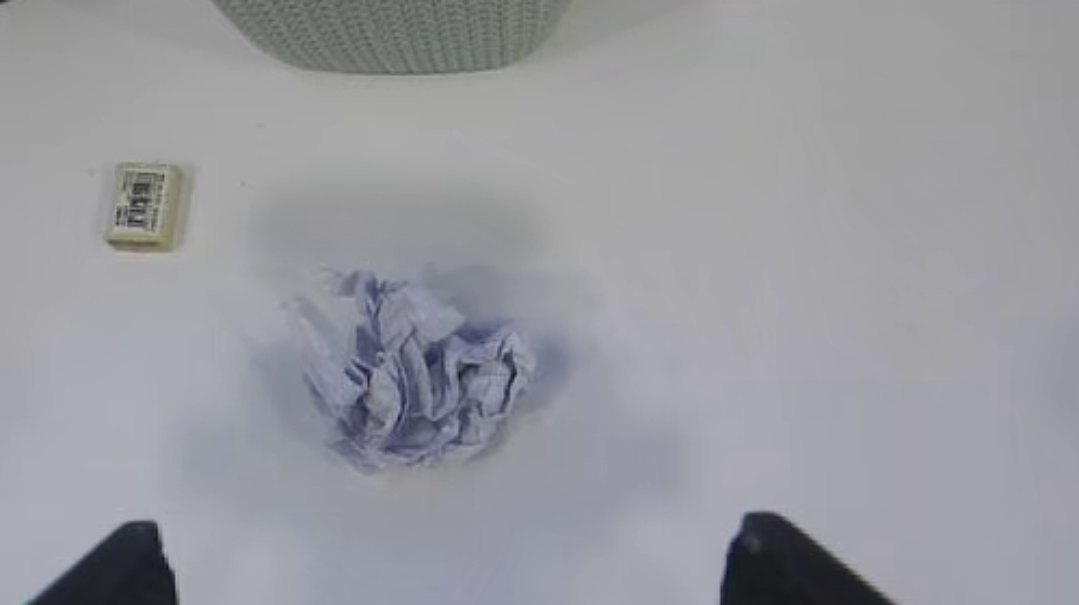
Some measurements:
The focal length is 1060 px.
Given the crumpled waste paper seen at x=411, y=372 and the eraser seen at x=141, y=206, the object that is smaller in reality is the eraser.
Left/right direction to push the eraser seen at x=141, y=206 to the crumpled waste paper seen at x=411, y=372: right.
The answer for where the eraser seen at x=141, y=206 is vertically in the image relative to the crumpled waste paper seen at x=411, y=372 is up.
